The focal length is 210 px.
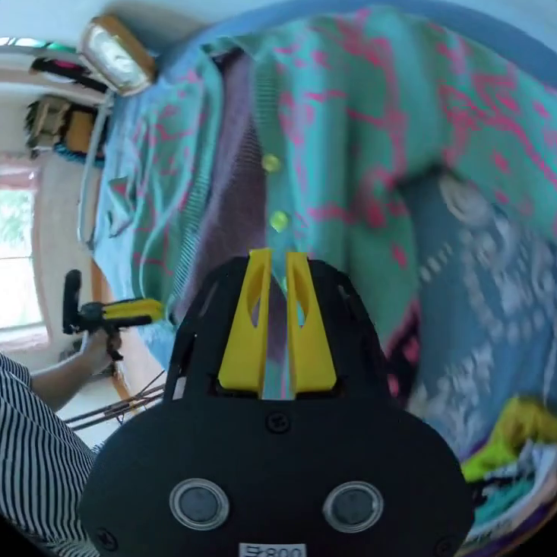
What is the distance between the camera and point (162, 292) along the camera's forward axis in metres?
0.525

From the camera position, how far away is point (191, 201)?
397mm

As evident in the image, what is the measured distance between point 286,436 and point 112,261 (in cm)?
108.3

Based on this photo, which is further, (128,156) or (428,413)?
(128,156)

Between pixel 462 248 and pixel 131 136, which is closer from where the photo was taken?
pixel 462 248

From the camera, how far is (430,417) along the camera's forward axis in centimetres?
23.6

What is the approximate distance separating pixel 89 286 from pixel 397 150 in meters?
4.546

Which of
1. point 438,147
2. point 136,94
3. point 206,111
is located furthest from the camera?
point 136,94

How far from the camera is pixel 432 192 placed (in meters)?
0.208

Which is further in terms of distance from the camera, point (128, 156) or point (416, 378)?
point (128, 156)

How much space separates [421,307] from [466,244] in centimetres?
9.9

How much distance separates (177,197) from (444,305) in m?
0.525

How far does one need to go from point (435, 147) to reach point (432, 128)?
0.070 ft

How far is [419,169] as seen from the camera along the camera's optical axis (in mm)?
196

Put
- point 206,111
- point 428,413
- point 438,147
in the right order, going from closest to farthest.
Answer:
point 438,147 → point 428,413 → point 206,111

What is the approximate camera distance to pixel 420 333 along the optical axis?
0.792ft

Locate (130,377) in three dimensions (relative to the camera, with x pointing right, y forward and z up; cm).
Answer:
(-253.2, 296.5, -175.2)

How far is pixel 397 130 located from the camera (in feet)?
0.589

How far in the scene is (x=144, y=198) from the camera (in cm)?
48.6

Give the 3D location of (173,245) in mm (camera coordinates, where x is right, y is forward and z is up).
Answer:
(-245, 458, 74)

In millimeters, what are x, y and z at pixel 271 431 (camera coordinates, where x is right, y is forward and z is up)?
(-2, 48, -40)

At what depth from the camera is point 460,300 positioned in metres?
0.209

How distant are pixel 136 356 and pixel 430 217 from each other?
3388mm
